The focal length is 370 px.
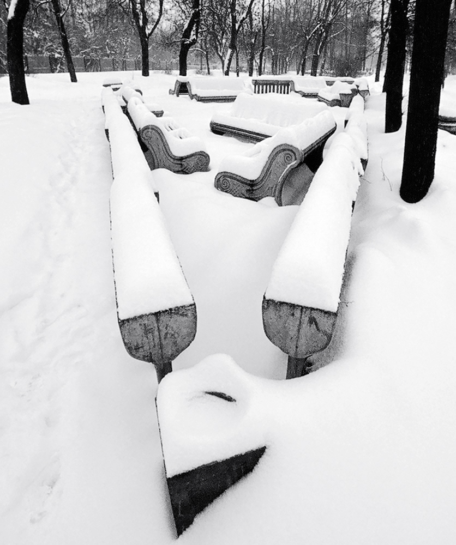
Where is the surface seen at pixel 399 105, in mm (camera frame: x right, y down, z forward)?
(2943, -2868, 6387)

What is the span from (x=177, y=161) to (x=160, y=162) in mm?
274

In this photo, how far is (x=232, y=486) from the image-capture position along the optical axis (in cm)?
138

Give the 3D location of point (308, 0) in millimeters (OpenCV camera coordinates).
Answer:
(8799, -29796, 40719)

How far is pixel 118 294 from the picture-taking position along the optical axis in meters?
1.56

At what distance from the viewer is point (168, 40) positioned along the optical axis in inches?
869

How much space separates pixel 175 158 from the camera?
199 inches

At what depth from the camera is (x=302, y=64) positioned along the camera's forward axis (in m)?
26.8

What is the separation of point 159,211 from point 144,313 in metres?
0.99

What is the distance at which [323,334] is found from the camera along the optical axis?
1.52 m

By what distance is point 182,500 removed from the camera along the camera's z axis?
1.35 m

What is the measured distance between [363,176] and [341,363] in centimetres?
362

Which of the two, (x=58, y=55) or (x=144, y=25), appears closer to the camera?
(x=144, y=25)

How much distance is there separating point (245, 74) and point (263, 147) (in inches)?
1638

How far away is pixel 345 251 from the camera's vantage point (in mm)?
1910

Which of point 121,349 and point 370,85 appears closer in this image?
point 121,349

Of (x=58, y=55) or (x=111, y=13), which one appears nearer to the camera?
(x=111, y=13)

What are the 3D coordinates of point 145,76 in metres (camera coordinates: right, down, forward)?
(-5.40, -12.85, 24.33)

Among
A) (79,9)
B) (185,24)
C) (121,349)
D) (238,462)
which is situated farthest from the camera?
(79,9)

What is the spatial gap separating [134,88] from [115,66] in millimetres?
38187

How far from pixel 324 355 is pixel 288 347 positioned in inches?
17.1

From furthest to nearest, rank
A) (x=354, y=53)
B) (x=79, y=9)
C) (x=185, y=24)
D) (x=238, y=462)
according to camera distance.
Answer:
(x=354, y=53) > (x=79, y=9) > (x=185, y=24) > (x=238, y=462)

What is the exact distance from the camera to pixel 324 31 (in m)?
25.5
